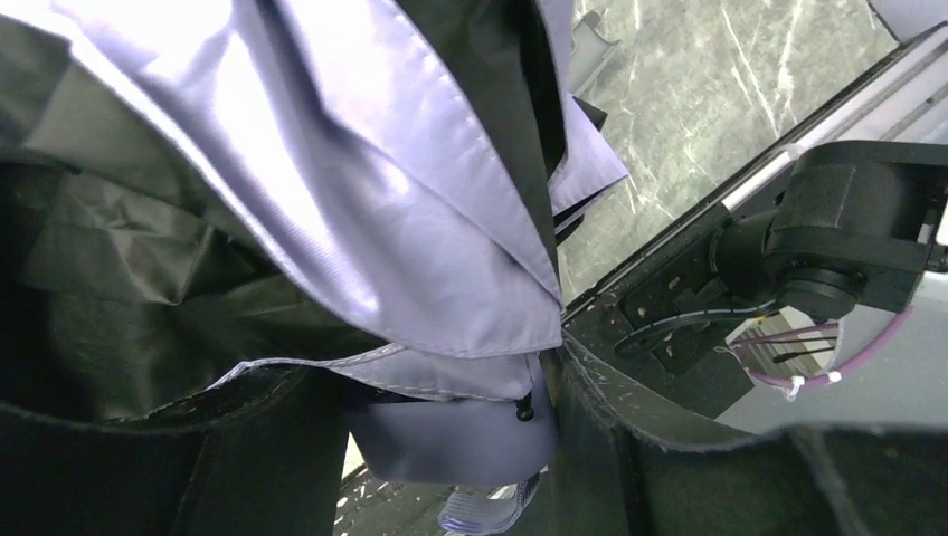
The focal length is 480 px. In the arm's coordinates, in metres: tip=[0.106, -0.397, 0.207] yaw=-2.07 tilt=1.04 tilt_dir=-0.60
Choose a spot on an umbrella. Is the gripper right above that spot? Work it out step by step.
Umbrella: pixel (447, 441)
Going straight down, the gripper lands at: (453, 327)
Error right in the picture ~ -0.005 m
Error up in the picture ~ -0.027 m
Picture right, in the arm's axes = (cos(yaw), sin(yaw)) = (cos(-2.07), sin(-2.07)) = (-0.479, -0.878)
Picture up, in the arm's axes = (-sin(yaw), cos(yaw)) = (0.878, -0.479)
Move = error right * picture right + error up * picture up = -0.005 * (-0.479, -0.878) + (-0.027) * (0.878, -0.479) = (-0.021, 0.017) m
Target = tip + move = (0.106, -0.397) + (-0.021, 0.017) = (0.085, -0.380) m
Length of the move = sqrt((-0.021)**2 + 0.017**2) = 0.027 m
Lined up (within 0.02 m)? 0.027 >= 0.02, so no
